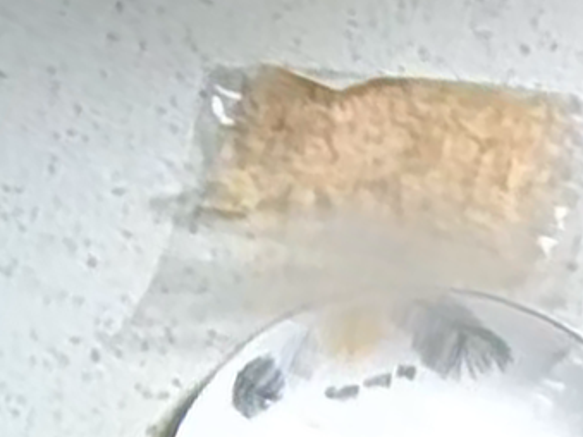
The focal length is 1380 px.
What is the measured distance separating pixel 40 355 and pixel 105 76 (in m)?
0.145

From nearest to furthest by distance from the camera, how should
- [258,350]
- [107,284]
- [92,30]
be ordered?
[258,350] → [107,284] → [92,30]

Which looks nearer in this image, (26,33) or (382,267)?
(382,267)

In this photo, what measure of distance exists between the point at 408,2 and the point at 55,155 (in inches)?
7.02

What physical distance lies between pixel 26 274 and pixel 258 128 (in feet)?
0.377

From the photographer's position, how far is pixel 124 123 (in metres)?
0.609

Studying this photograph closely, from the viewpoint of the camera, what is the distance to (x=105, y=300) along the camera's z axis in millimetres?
555

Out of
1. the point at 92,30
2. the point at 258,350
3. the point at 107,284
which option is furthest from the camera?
the point at 92,30

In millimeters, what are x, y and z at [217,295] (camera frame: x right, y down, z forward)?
(-30, 30, 551)

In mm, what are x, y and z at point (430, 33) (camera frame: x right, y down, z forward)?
(63, -84, 628)

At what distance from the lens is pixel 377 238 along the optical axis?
0.558m

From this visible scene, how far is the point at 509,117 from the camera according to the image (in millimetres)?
577

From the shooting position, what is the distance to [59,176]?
23.41 inches

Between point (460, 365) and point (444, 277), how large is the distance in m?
0.048

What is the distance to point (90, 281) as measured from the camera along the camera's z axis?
0.561 metres

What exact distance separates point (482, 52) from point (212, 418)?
0.224 meters

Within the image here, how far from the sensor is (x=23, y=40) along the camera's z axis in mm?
642

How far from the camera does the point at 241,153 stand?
0.583m

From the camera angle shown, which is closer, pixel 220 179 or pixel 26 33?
pixel 220 179

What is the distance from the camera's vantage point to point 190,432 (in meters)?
0.495

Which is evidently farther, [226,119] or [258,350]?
[226,119]

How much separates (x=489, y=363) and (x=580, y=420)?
3.8cm

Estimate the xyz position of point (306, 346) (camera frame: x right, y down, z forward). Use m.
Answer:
(0.006, 0.047, 0.511)
